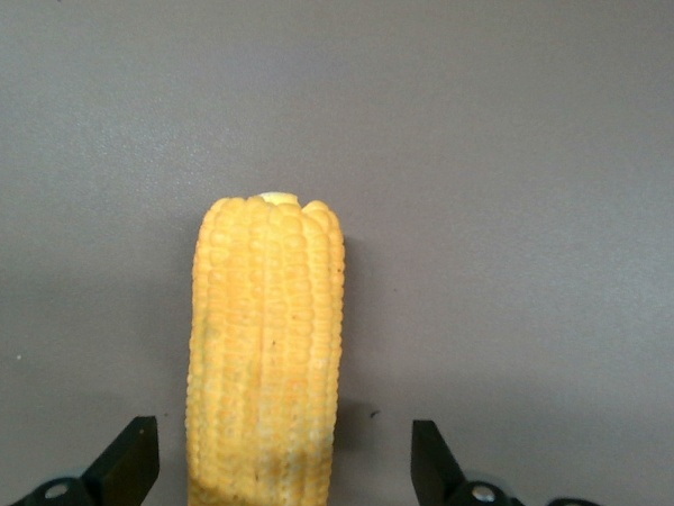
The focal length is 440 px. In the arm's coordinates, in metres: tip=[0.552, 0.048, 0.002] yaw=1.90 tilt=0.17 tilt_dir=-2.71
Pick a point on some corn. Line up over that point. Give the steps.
Corn: at (267, 270)
Spot straight below the gripper: (288, 430)
Offset right in the picture ≈ -0.002 m
Offset up in the picture ≈ 0.058 m
Picture right, in the arm's axes = (cos(yaw), sin(yaw)) = (cos(1.90), sin(1.90)) = (-0.323, 0.946)
Picture up, in the arm's axes = (-sin(yaw), cos(yaw)) = (-0.946, -0.323)
Move = offset right · picture right + offset up · picture up = -0.002 · (-0.323, 0.946) + 0.058 · (-0.946, -0.323) = (-0.054, -0.021) m
Target = tip + move = (0.552, 0.048) + (-0.054, -0.021) = (0.498, 0.027) m
Length of the move = √((-0.054)² + (-0.021)²) = 0.058 m
Lined up before moving (within 0.02 m)? 0.058 ≥ 0.02, so no
